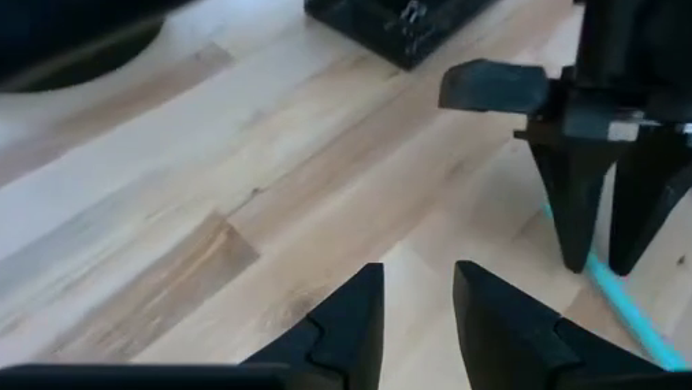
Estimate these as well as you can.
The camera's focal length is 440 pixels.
In this photo, does the point at <205, 37> lie less than 80 cm from the point the shot was taken from? Answer: yes
Which one is less deep in the scene, the point at <681, 318> or the point at <393, 14>? Answer: Going with the point at <681, 318>.
How far away from the viewer does the point at <196, 30> sit? Answer: Its depth is about 33.9 cm.
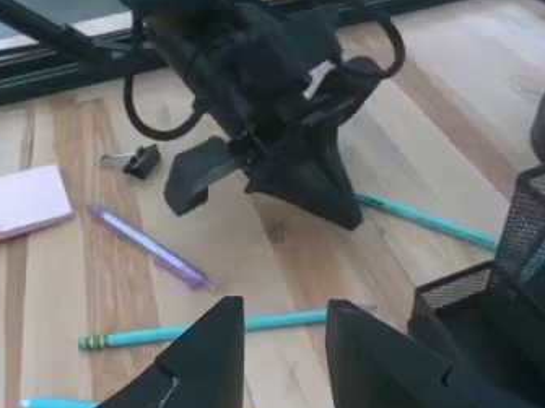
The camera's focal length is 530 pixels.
In this photo, does the point at <183, 230> lie less than 60 cm from the point the shot was taken from? Answer: yes
Which one is less deep in the scene, the point at <91, 135> or the point at <389, 290>? Answer: Going with the point at <389, 290>.
How far away from the viewer does the point at <61, 90> sit? Answer: Its depth is about 56.3 cm.
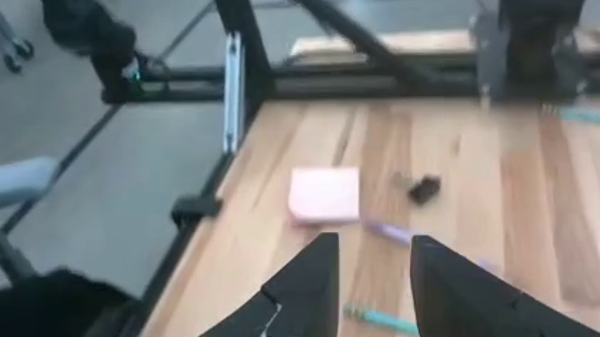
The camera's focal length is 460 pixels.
In this photo, does the point at <294, 118> lie less than 150 cm from the point the shot was taken from? Answer: yes
Which one is less deep in the scene, the point at <104, 152> or the point at <477, 122>? Answer: Going with the point at <477, 122>.
How far away from the viewer does the point at <512, 38> sit? Answer: Its depth is about 53.1 cm.
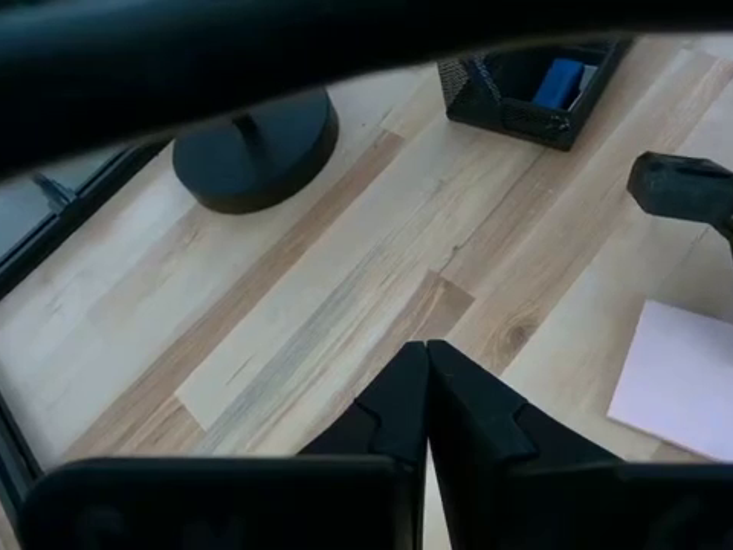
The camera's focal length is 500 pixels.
In this photo, does the point at <730, 210> lie less than 35 cm from the point the shot was taken from? Answer: yes
Which one is less deep in the scene, the point at <199, 205> or the point at <555, 213>? Answer: Going with the point at <555, 213>.
How far away from the viewer does the point at <86, 173> sit? Answer: Its depth is about 49.8 cm.
